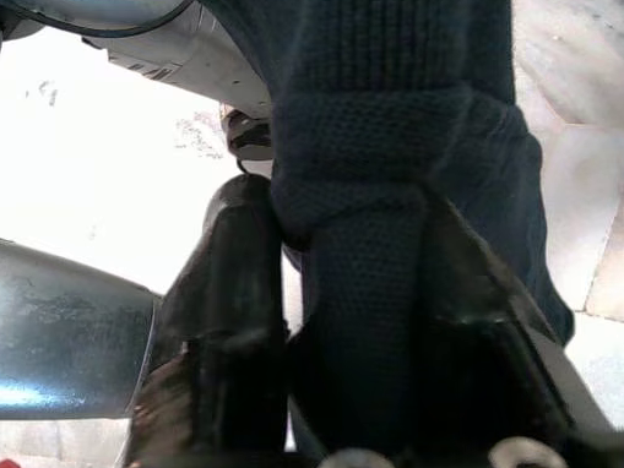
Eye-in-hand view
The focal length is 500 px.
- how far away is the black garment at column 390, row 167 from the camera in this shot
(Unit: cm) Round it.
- ~7 cm
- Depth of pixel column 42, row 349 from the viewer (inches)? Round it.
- ~9 in
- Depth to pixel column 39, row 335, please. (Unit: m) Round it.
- ~0.22 m
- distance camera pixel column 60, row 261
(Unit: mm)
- ~240 mm
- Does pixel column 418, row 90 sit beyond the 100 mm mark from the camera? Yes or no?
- no
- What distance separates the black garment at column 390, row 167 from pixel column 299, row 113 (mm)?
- ~14 mm
